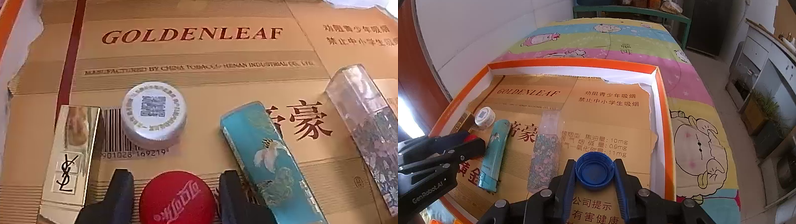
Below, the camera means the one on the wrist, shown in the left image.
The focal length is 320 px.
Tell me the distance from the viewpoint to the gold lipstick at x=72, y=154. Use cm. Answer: 11.7 cm
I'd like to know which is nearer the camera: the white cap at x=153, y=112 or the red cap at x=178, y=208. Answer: the red cap
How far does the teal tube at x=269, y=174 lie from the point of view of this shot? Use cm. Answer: 12.3 cm
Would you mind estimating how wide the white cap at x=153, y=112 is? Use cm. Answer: 2.8 cm
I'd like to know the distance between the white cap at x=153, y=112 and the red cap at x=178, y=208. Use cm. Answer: 4.3 cm
